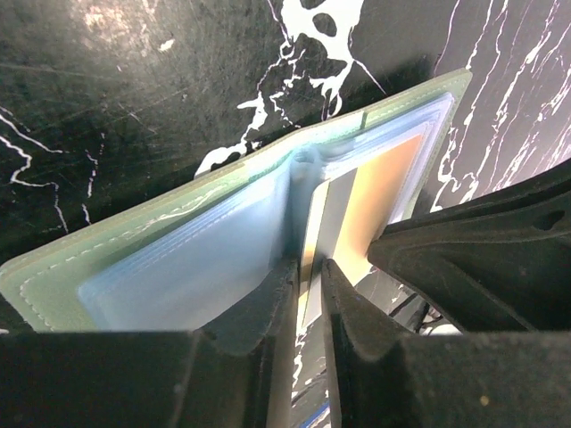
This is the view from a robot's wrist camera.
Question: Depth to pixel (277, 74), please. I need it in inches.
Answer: Depth: 3.8 inches.

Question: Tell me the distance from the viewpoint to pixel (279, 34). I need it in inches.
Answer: I'd estimate 3.6 inches.

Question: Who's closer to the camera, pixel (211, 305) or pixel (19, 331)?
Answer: Pixel (19, 331) is closer.

